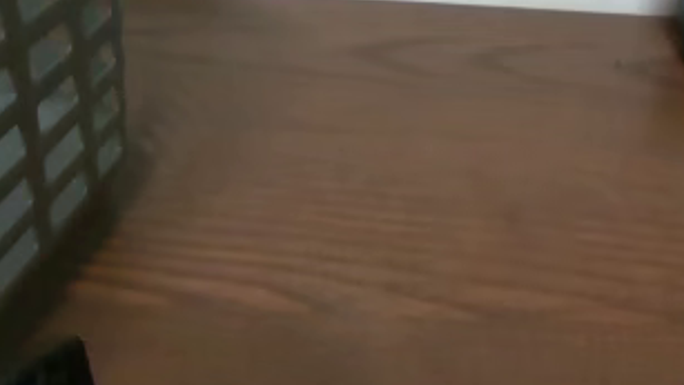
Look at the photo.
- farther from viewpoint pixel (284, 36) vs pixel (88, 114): Pixel (284, 36).
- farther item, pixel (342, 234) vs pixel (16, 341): Pixel (342, 234).
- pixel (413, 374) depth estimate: 30.2 centimeters.
